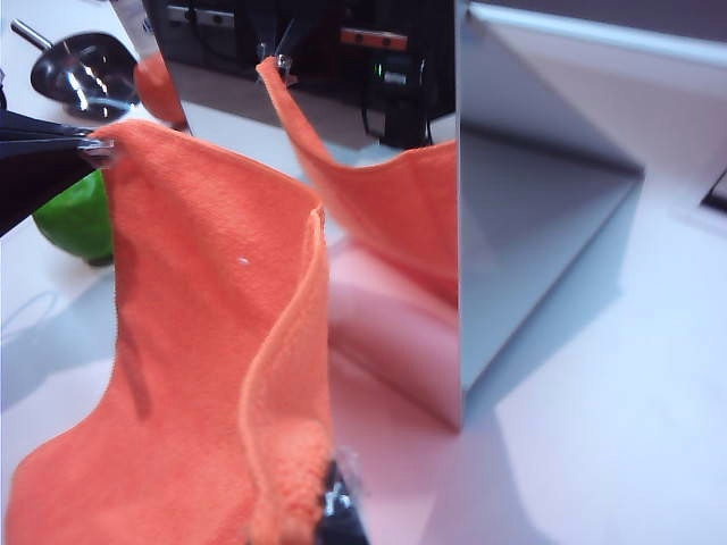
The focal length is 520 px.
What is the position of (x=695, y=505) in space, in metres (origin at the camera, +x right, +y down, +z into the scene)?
(0.148, 0.107, 0.235)

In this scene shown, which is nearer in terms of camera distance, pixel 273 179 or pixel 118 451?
pixel 273 179

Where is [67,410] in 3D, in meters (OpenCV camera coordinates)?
(-0.219, 0.101, 0.376)

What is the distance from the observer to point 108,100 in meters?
0.667

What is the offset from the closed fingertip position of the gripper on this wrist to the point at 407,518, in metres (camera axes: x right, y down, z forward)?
(0.028, 0.090, 0.170)

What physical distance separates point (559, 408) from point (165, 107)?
1.636 feet

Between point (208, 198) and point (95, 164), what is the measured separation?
0.209 feet

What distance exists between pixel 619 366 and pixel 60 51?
749 millimetres

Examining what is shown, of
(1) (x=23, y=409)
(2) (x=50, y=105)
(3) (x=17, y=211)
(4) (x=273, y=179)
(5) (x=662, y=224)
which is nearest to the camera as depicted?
(4) (x=273, y=179)

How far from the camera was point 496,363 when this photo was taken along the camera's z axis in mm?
304

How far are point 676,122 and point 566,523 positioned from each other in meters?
0.293

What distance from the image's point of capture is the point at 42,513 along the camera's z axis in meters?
0.278

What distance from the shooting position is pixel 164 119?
574 millimetres

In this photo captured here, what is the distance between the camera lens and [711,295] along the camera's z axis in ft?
0.959

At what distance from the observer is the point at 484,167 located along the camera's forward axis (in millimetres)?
398

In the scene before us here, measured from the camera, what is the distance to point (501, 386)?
295 mm

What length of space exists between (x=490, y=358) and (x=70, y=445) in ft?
0.798

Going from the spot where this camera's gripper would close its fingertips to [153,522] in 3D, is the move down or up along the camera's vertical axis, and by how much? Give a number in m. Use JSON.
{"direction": "down", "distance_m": 0.084}

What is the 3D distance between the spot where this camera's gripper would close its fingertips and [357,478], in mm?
205

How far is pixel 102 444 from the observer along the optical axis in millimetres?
286

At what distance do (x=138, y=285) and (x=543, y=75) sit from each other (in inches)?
14.63

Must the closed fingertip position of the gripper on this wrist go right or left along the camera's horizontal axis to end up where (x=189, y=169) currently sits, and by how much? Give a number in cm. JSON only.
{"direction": "left", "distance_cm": 7.8}

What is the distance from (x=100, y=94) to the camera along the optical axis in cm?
67.0

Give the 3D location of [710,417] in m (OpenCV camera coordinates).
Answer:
(0.168, 0.072, 0.255)

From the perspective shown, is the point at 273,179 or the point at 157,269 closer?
the point at 273,179

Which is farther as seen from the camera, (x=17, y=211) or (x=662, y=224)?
(x=662, y=224)

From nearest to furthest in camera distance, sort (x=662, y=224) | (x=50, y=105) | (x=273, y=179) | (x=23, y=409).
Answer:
(x=273, y=179), (x=662, y=224), (x=23, y=409), (x=50, y=105)
